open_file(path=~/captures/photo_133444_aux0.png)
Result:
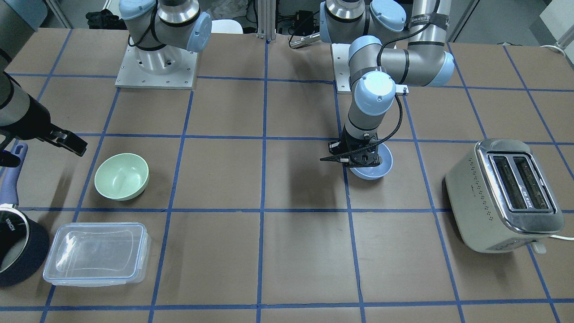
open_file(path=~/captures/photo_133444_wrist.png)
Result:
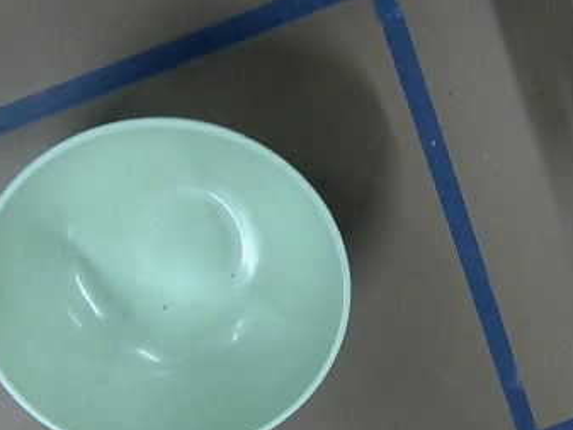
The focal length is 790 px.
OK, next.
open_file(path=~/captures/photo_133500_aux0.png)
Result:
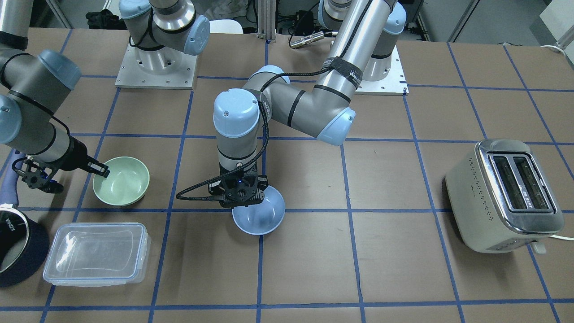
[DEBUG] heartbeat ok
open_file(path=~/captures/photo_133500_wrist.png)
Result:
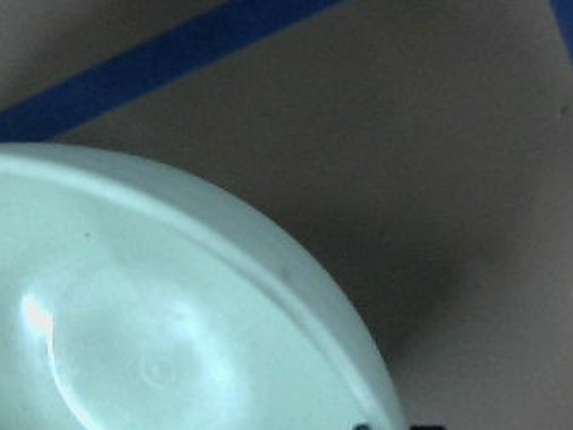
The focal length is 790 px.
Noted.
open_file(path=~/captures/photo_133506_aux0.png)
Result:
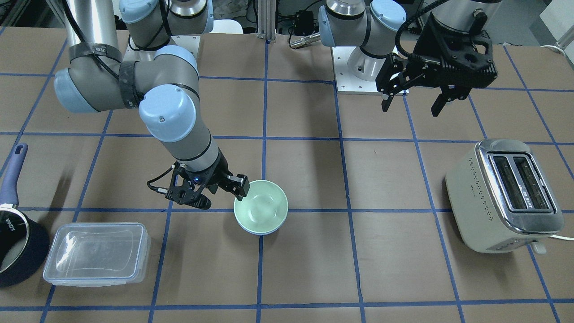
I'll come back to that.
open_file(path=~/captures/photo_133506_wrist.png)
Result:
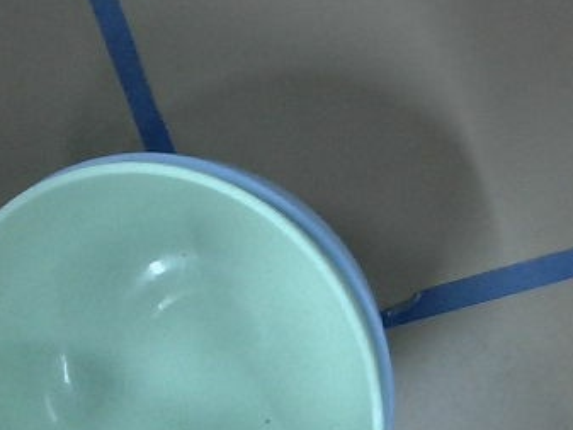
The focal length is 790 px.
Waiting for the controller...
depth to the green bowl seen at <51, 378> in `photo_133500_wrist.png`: 7.4 inches.
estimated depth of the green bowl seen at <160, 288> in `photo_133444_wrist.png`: 13.5 inches.
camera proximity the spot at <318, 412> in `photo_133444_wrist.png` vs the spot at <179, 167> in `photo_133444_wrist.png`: The spot at <179, 167> in `photo_133444_wrist.png`.
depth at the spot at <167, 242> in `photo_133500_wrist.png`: 6.6 inches.
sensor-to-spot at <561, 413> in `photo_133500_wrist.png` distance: 7.6 inches.
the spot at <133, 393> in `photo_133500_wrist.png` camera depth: 7.4 inches.
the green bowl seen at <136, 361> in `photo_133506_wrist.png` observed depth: 11.2 inches.
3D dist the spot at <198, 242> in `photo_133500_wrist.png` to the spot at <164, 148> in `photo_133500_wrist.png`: 2.1 inches.
